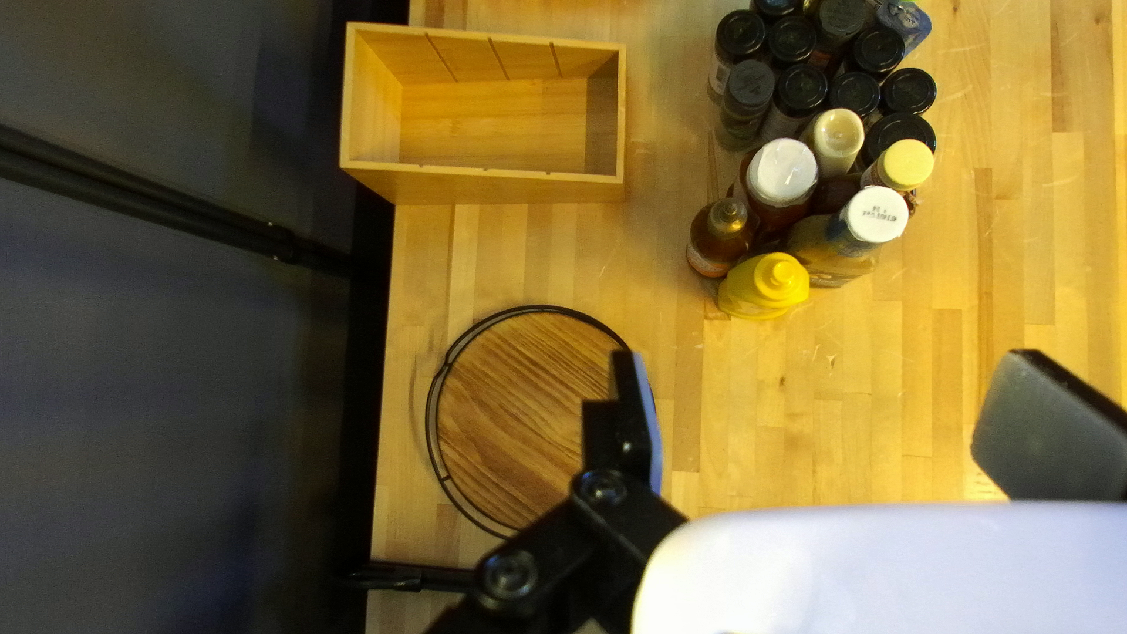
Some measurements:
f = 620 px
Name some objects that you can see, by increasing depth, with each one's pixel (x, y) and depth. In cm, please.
- bottle with yellow cap: [906, 164], 44.5 cm
- bottle with cream cap: [839, 248], 47.8 cm
- bottle with cream cap: [776, 183], 51.1 cm
- bottle with yellow cap: [765, 286], 51.7 cm
- black-capped spice jar: [894, 127], 52.1 cm
- bottle with cream cap: [835, 137], 52.2 cm
- black-capped spice jar: [911, 90], 54.1 cm
- black-capped spice jar: [860, 93], 54.5 cm
- black-capped spice jar: [876, 51], 54.6 cm
- black-capped spice jar: [746, 97], 55.5 cm
- black-capped spice jar: [792, 40], 55.6 cm
- black-capped spice jar: [740, 36], 56.8 cm
- round wooden tray: [503, 422], 65.3 cm
- wooden box: [430, 115], 71.0 cm

